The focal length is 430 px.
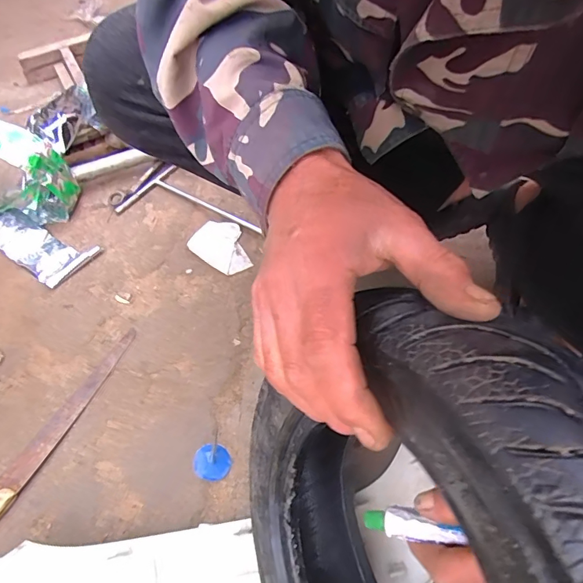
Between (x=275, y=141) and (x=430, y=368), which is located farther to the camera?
(x=275, y=141)

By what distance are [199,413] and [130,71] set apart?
14.15 inches

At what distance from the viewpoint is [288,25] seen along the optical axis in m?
0.306

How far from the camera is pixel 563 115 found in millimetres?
240

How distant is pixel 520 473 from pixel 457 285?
0.265 ft

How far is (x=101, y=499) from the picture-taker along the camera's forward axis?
1.471 ft

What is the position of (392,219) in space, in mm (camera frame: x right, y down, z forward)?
(50, -35, 219)

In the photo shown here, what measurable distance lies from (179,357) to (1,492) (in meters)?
0.230

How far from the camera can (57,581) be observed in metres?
0.375

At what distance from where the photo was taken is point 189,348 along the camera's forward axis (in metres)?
0.555

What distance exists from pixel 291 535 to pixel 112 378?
30.0cm

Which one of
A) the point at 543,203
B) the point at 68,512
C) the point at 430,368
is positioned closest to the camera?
the point at 430,368

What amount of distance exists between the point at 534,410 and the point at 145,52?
14.57 inches

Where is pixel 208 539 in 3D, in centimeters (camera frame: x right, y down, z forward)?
(-8.0, 24.1, 41.5)

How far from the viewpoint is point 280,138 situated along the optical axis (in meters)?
0.257

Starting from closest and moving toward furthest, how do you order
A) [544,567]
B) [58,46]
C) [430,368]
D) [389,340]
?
[544,567] → [430,368] → [389,340] → [58,46]

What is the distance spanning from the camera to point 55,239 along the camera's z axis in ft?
2.191

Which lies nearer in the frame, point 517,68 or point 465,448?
point 465,448

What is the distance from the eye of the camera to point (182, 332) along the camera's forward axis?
0.568m

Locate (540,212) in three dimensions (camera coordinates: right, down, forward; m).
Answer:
(0.298, -0.094, 0.535)

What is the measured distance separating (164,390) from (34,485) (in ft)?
0.538

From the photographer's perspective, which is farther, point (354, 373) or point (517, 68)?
point (517, 68)

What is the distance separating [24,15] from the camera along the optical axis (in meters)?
1.149
